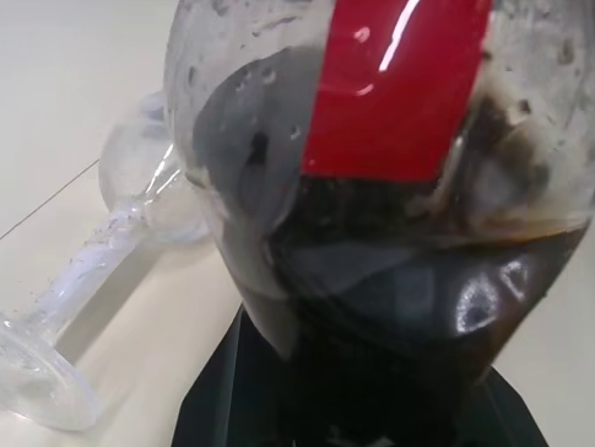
From the lens, the point at <39, 258> is about 0.240 m away.
Depth comparison of the point at <140, 350> and the point at <22, 251>: the farther is the point at <22, 251>.
The point at <96, 436> appears at a camera distance of 0.170 m.
The vector from the point at <140, 350> to the point at <96, 436> has a length of 0.038 m.
Along the camera's viewing axis, the point at <138, 369> is 0.191 m out.
From where the picture was taken, the point at <123, 409> is about 0.178 m away.
The point at <168, 285> is at a depth of 0.226 m.
